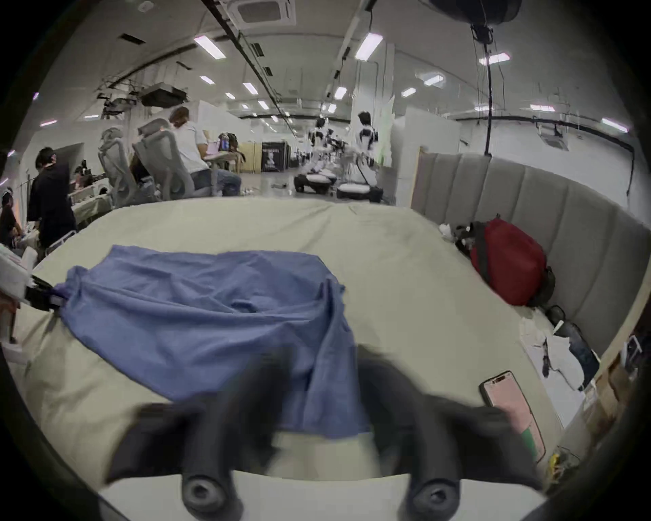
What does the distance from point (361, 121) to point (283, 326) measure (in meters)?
3.15

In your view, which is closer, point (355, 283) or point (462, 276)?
point (355, 283)

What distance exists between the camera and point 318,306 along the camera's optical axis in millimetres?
177

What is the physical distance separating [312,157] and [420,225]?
3194 millimetres

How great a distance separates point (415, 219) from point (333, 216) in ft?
1.29

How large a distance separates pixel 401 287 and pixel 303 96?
8.30 meters

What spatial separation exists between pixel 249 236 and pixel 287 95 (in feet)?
26.72

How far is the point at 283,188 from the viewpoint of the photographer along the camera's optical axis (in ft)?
13.09

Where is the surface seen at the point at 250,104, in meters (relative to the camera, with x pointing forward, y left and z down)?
(5.442, 2.879, -5.966)

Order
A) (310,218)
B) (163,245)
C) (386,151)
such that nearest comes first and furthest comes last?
(163,245), (310,218), (386,151)

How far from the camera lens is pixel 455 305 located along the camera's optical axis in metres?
0.31

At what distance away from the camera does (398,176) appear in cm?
270.2

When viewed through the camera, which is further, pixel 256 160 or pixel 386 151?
pixel 256 160

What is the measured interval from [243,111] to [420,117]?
6.77 metres

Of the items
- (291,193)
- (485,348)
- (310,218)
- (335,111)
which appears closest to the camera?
(485,348)

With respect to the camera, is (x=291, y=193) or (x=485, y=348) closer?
(x=485, y=348)

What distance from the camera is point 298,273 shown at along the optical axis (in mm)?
295

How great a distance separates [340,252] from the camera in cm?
45.1

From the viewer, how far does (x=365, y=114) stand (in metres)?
2.30

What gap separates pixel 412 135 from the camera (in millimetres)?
2322

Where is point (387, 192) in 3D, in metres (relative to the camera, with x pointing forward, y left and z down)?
(3.193, -1.102, -1.217)

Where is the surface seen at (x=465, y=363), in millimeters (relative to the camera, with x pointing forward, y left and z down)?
(198, -196, 143)

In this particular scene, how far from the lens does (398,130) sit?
2592 mm
